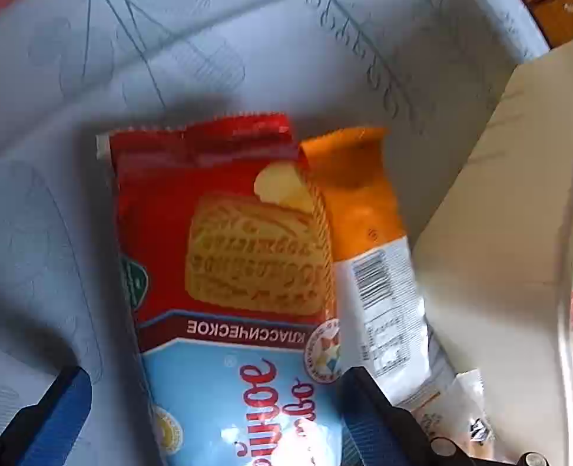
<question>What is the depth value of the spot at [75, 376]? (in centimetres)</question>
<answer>8.9 cm from the camera.</answer>
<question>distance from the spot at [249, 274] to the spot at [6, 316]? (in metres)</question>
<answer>About 0.088 m.</answer>
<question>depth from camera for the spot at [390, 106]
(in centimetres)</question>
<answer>About 16.6 cm.</answer>
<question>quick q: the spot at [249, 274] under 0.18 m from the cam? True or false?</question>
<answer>true</answer>
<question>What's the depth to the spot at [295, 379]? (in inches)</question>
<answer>Somewhere near 3.7 in.</answer>
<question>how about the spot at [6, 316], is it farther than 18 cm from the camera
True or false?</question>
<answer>false</answer>
